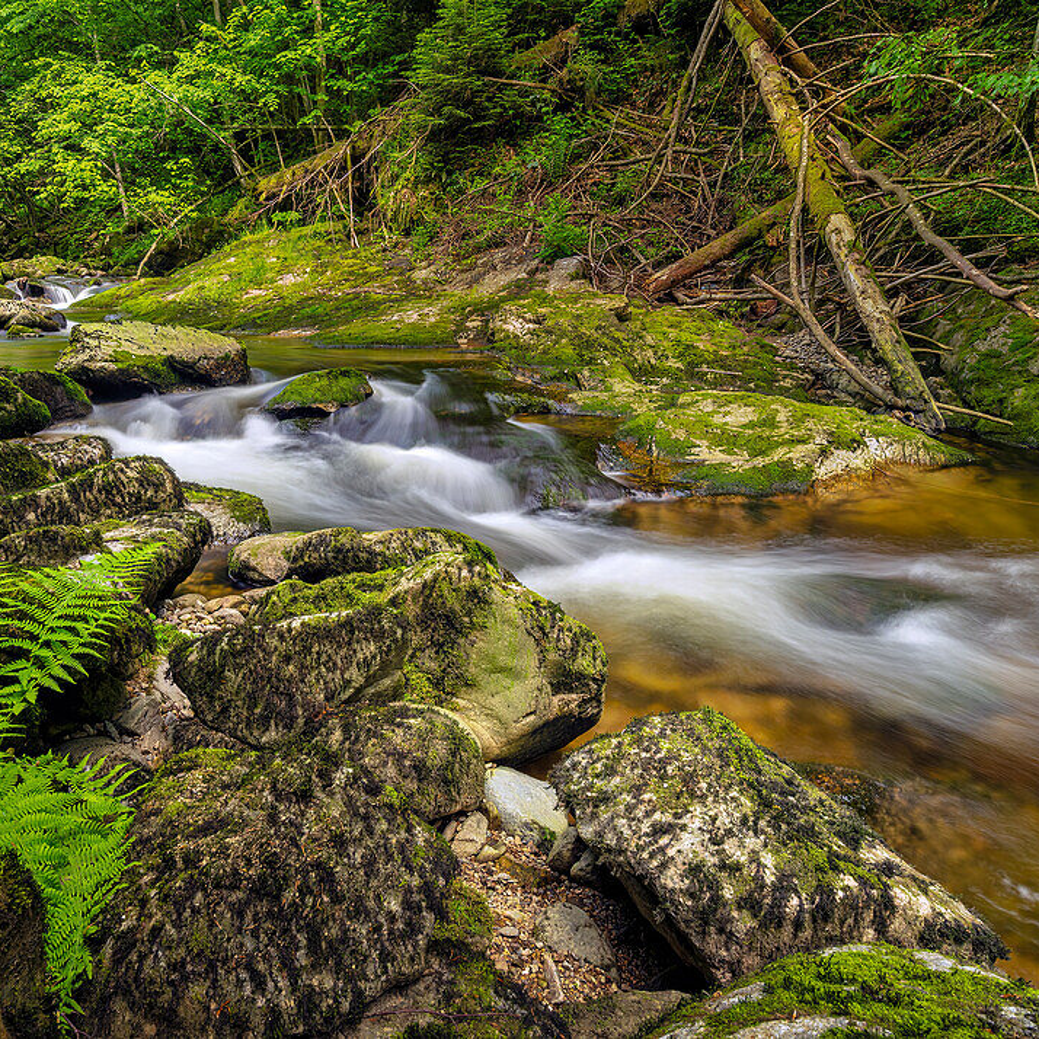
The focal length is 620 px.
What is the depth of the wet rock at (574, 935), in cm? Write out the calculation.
Opposite edges: (534, 927), (613, 955)
Physical span: about 29.8 cm
Span in the image = sqrt((613 - 534)^2 + (955 - 927)^2) = 84 px
Depth = focal length * physical span / span in the image = 620 * 29.8 / 84 = 220.0 cm
